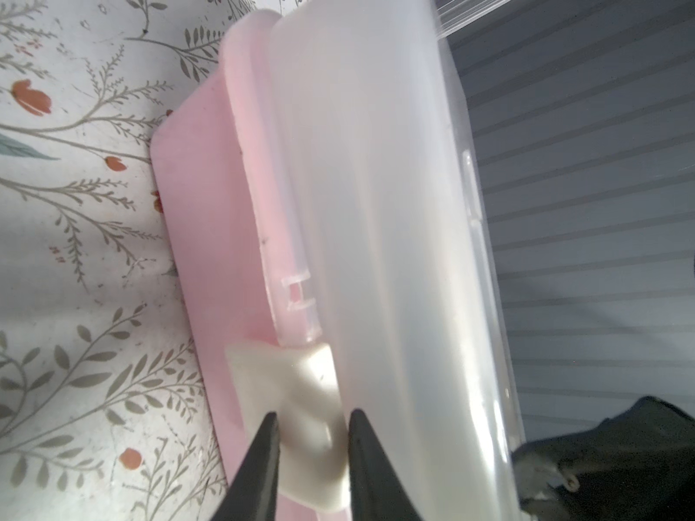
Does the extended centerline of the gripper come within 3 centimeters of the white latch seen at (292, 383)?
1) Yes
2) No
1

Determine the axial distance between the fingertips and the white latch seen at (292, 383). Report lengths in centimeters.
0.5 centimeters.

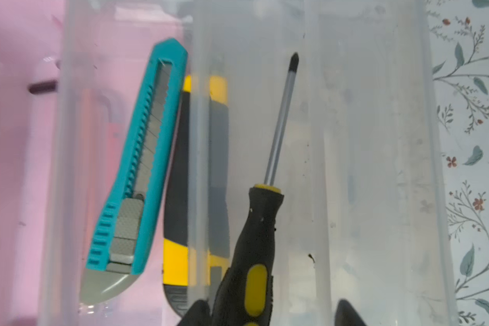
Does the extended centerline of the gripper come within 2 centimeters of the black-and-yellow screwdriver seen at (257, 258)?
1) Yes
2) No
1

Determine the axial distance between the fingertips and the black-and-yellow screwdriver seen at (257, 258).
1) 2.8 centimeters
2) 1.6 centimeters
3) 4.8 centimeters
1

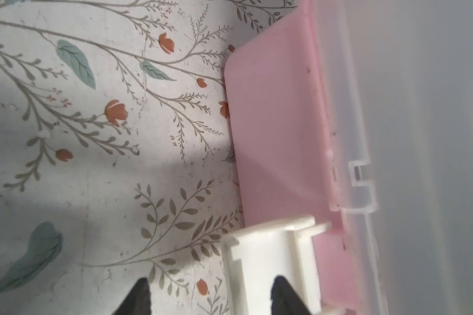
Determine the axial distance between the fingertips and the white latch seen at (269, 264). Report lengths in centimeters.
1.9 centimeters.

